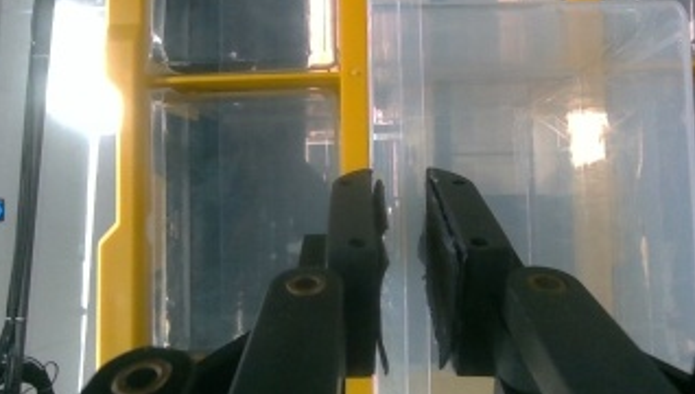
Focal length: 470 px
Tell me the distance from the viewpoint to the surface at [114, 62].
About 19.5cm.
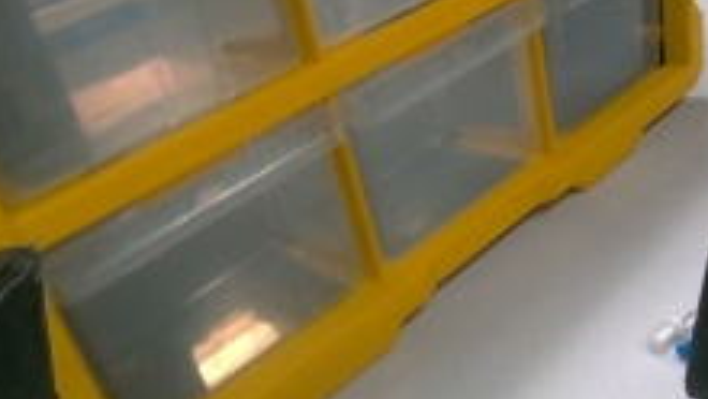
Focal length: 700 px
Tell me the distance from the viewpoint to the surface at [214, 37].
About 22.2cm.
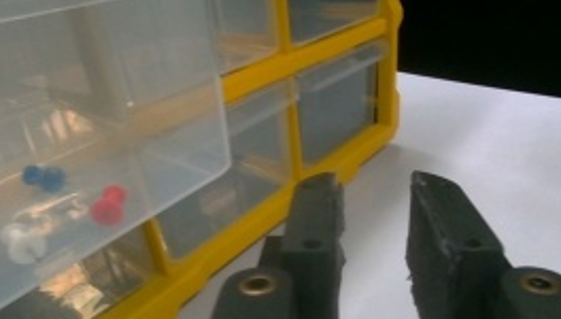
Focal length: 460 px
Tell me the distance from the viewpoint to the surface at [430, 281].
About 8.2cm.
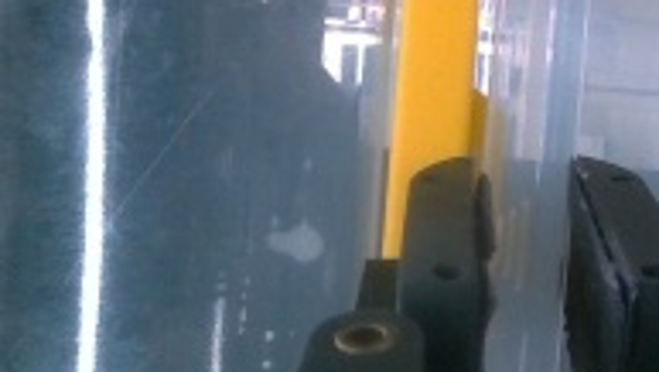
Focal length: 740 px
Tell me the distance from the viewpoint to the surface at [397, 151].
About 9.4cm.
